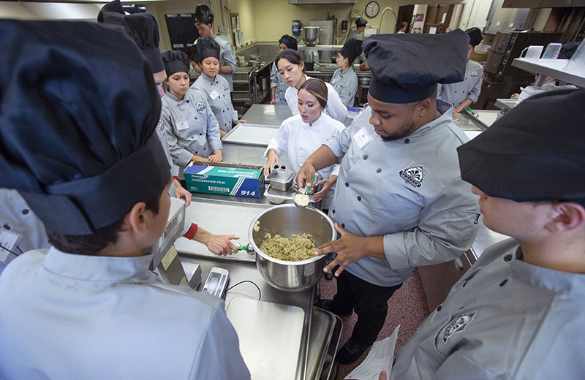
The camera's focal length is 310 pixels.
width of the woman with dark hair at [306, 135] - 1.4 feet
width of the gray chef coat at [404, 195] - 2.0 feet
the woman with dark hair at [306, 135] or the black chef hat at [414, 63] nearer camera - the black chef hat
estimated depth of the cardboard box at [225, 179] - 5.7 feet
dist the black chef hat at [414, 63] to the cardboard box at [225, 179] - 3.7 feet
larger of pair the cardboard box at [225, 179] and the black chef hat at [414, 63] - the cardboard box
